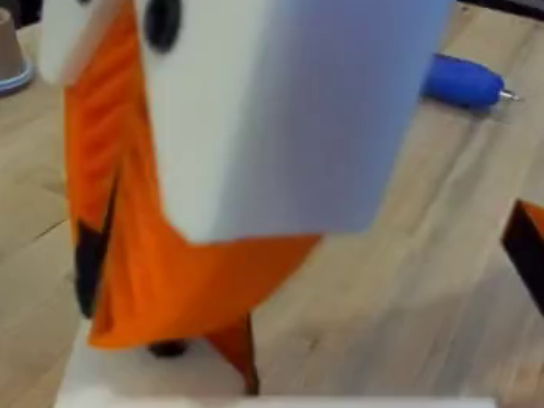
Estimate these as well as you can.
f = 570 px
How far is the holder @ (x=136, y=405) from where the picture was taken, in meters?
Roughly 0.103 meters from the viewpoint.
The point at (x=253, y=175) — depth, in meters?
Its depth is about 0.089 meters.
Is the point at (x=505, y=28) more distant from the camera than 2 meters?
No.
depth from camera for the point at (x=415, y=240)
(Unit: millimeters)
About 440 millimeters.
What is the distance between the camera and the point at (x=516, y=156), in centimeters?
The depth is 54.8 centimeters.
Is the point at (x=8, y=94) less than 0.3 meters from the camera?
No.
